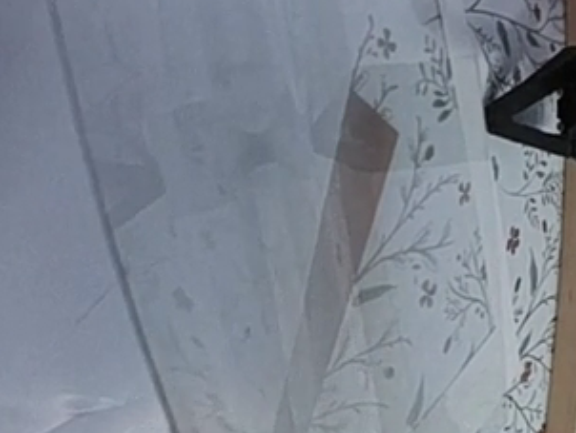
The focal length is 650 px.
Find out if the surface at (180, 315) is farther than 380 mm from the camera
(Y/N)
N

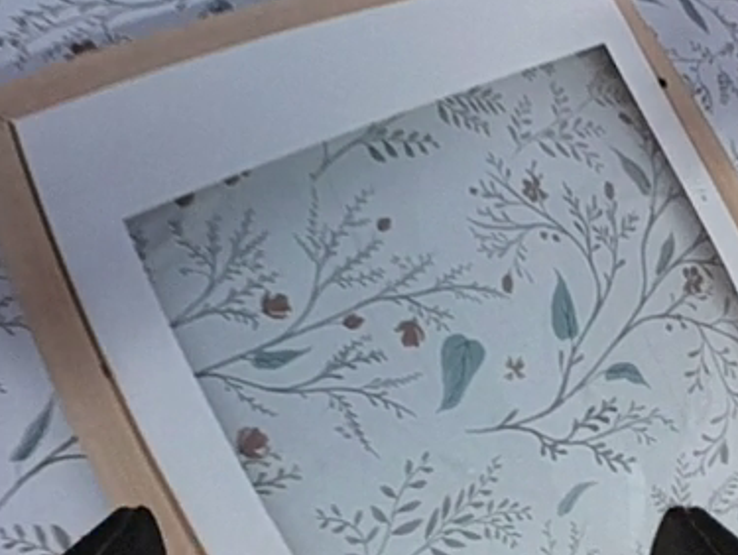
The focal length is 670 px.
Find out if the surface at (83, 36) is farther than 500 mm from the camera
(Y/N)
N

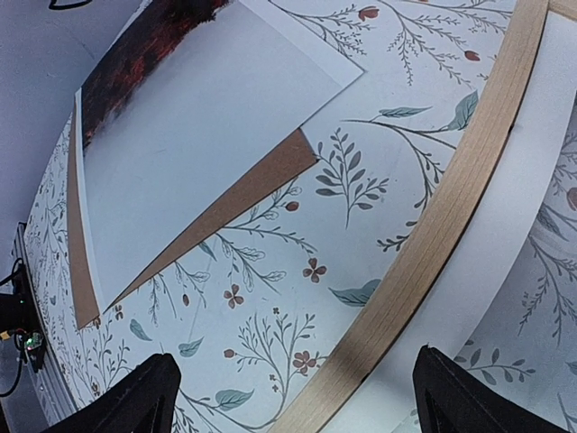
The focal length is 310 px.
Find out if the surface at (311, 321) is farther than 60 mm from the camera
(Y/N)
Y

